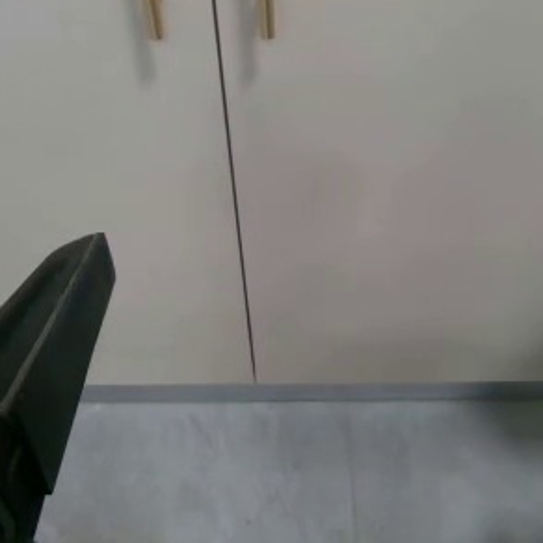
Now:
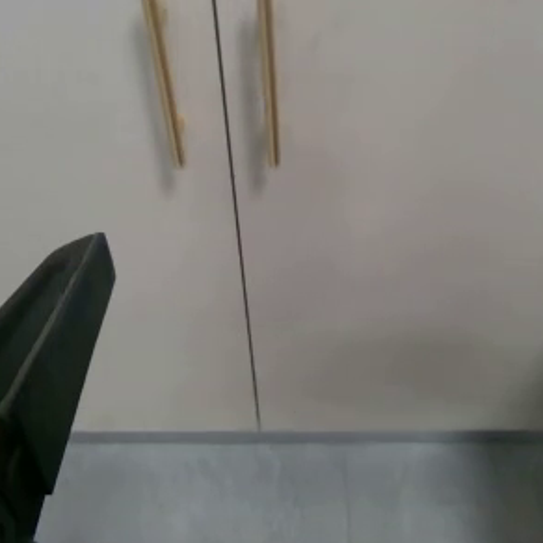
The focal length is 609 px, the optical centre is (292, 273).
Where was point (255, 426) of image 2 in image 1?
[251, 380]
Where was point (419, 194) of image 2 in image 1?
[432, 87]
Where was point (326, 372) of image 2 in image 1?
[327, 313]
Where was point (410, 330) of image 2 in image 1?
[419, 260]
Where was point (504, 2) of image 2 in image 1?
out of view
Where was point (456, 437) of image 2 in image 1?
[461, 393]
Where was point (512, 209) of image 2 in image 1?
[536, 107]
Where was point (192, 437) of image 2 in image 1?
[182, 397]
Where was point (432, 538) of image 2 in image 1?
[443, 499]
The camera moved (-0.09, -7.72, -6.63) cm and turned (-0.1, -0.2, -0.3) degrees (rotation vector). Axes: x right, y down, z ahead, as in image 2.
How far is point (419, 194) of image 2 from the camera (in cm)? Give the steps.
Match in image 1: (432, 87)
Lens distortion: small
Without the rotation = (432, 87) rotated by (0.1, 0.2, 0.3) degrees = (435, 86)
Disparity in y = 86 - 194 = -108 px
Pixels from centre = 86 - 273 = -187 px
Depth = (focal length * move down - pixels from centre * move ahead) / disparity = (609 * (-7.72) - (-187) * (-6.63)) / (-108) = (-4701.48 - 1239.81) / (-108) = -5941.29 / (-108) = 55.0 cm
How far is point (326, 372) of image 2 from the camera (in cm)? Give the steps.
Match in image 1: (327, 313)
Lens distortion: small
Without the rotation = (327, 313) rotated by (0.1, 0.2, 0.3) degrees = (329, 312)
Disparity in y = 312 - 372 = -60 px
Pixels from centre = 312 - 273 = 39 px
Depth = (focal length * move down - pixels from centre * move ahead) / disparity = (609 * (-7.72) - 39 * (-6.63)) / (-60) = (-4701.48 - (-258.57)) / (-60) = -4442.91 / (-60) = 74.0 cm
